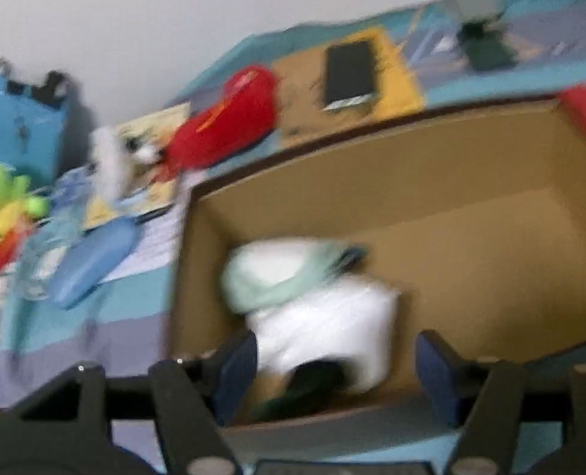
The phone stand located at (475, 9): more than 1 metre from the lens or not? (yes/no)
no
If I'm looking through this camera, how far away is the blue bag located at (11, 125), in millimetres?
684 millimetres
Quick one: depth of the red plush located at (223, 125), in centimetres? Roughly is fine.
56 centimetres
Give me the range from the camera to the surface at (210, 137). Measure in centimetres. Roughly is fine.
56 centimetres
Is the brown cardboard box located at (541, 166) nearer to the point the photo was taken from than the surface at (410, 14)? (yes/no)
yes
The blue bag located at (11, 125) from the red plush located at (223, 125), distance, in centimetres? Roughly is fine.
45 centimetres
